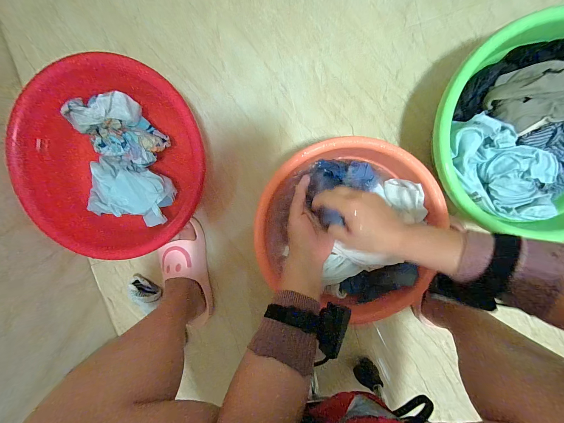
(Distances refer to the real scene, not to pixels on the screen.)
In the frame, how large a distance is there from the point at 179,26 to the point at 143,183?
351 mm

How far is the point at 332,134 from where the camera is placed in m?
0.535

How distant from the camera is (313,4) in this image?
503mm

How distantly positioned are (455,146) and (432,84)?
0.162 metres

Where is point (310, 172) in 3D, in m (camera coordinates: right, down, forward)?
(0.053, -0.073, 0.449)

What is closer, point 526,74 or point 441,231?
point 441,231

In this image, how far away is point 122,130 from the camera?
1.514 feet

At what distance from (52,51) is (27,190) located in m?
0.324

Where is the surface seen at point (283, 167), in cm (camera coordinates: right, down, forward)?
(0.2, -8.2, 44.3)

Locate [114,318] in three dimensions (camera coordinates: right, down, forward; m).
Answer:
(-0.424, 0.271, 0.606)

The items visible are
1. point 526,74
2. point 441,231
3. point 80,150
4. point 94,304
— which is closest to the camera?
point 441,231

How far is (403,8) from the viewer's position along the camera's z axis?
0.492m

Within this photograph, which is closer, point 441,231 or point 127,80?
point 441,231

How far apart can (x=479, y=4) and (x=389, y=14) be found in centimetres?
17.5

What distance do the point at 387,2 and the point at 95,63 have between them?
0.574 m

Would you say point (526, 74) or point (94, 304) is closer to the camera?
point (526, 74)

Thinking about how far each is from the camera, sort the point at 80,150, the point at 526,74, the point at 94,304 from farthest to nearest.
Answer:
the point at 94,304, the point at 80,150, the point at 526,74

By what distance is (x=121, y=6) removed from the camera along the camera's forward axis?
1.688 feet

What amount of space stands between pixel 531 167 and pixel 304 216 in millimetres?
401

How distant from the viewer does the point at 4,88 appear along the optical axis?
0.517 meters

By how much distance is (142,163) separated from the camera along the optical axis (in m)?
0.462

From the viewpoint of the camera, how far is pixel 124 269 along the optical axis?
599mm

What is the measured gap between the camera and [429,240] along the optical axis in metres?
0.294
